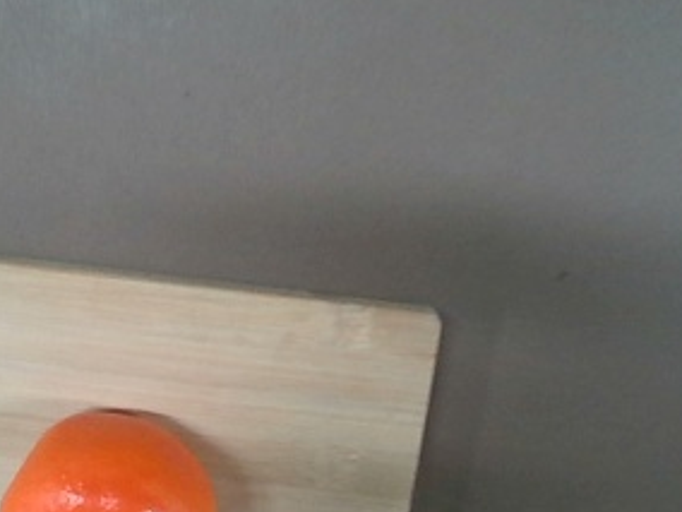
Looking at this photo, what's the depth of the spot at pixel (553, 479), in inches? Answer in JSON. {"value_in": 14.4}
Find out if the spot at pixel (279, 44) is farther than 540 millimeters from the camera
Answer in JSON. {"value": false}
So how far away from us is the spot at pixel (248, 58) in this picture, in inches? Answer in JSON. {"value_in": 13.1}
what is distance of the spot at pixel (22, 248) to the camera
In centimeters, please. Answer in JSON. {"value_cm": 33.8}
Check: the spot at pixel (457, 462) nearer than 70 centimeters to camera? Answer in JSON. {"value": true}
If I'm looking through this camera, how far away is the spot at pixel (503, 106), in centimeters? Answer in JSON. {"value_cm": 34.3}
